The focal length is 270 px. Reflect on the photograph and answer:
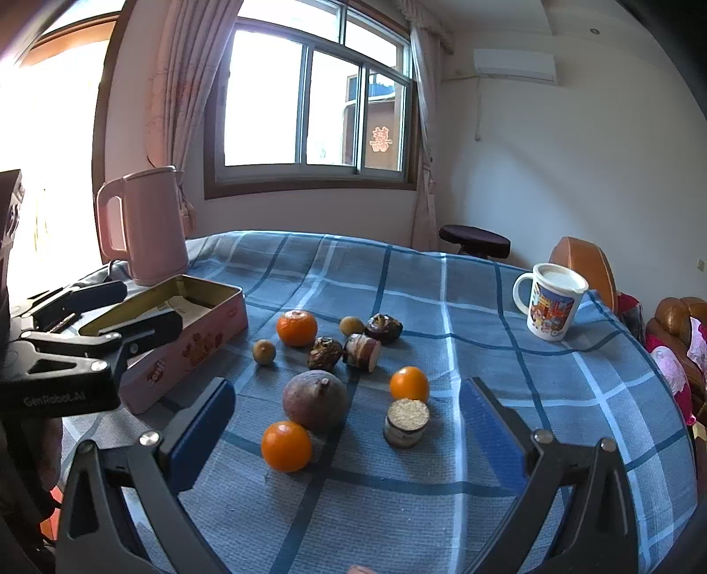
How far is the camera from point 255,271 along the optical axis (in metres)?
0.485

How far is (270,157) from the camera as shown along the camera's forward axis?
1.367m

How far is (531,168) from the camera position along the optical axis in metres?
1.729

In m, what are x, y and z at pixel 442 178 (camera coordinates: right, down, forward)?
(0.970, -1.238, 2.381)

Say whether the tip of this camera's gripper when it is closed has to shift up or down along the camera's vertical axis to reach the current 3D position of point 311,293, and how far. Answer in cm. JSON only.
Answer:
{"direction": "up", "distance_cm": 5.0}

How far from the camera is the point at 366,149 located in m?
1.808

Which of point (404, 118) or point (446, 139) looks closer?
point (404, 118)

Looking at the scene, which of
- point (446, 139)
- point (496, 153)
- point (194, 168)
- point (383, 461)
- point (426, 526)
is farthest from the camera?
point (446, 139)

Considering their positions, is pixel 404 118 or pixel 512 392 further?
pixel 404 118

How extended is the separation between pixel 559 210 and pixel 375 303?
2.341m

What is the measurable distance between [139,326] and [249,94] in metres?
1.555

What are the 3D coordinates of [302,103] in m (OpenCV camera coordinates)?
(-0.258, -1.204, 1.304)

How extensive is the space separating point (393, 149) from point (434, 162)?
453 millimetres

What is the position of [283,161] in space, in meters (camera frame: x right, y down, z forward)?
(-0.370, -0.847, 1.439)

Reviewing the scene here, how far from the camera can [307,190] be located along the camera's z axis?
1.516 meters

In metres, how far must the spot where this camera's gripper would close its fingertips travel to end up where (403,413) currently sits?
0.091

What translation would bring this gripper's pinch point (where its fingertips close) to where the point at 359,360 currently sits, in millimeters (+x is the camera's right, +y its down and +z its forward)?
(13, 21, 134)

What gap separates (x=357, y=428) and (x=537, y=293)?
1.056 feet

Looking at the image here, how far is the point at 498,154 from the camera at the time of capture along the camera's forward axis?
1901 millimetres

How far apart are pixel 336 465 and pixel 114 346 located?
0.543 feet

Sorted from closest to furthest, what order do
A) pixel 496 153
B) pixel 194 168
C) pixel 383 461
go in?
1. pixel 383 461
2. pixel 194 168
3. pixel 496 153

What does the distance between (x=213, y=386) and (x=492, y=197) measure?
104.48 inches

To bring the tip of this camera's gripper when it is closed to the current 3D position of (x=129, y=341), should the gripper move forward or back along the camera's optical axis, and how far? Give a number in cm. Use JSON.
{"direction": "back", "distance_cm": 3.2}

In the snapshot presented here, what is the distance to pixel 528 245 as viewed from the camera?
6.571 feet

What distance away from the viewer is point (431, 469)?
0.556 ft

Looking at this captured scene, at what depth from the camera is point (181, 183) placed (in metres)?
0.943
